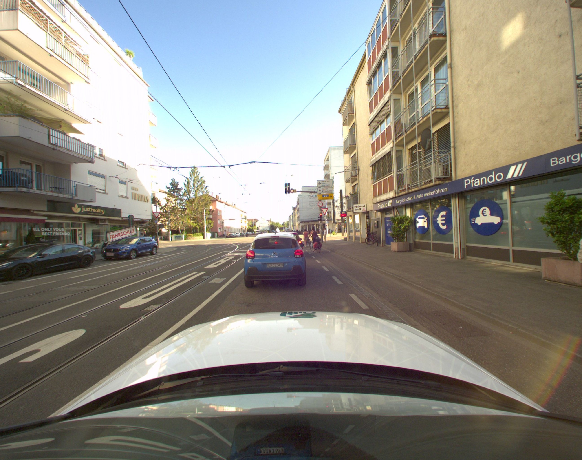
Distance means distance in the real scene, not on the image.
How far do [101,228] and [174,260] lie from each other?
13.1m

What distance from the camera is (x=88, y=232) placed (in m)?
18.4

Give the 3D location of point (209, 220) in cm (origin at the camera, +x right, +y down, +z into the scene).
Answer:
(-2444, -216, 6195)

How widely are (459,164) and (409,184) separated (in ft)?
10.7

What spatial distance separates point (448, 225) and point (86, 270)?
17.2m

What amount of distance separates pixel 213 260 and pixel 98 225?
15.1m

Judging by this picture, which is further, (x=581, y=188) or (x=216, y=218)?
(x=216, y=218)

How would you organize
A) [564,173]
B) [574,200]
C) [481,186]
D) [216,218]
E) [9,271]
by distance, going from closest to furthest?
1. [574,200]
2. [564,173]
3. [481,186]
4. [9,271]
5. [216,218]

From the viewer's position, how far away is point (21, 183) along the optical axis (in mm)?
11305

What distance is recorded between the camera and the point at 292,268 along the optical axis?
5.63 metres

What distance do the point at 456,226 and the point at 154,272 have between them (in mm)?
11962

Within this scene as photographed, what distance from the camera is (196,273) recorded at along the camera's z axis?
27.2 feet

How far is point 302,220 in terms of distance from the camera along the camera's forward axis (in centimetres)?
7430

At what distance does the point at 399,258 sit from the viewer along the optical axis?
9034 millimetres

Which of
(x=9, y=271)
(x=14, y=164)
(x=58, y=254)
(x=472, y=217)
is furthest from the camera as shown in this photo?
(x=14, y=164)

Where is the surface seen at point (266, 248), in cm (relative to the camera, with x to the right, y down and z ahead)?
(-76, 52, 573)

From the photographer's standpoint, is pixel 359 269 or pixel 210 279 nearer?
pixel 210 279

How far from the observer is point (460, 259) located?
7.99 metres

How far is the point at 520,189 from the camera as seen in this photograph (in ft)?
27.3

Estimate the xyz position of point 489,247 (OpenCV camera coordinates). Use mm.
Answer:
(6390, 599, 7143)

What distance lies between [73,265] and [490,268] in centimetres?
1788

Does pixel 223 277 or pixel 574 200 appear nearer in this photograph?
pixel 574 200

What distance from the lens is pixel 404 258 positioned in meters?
8.96
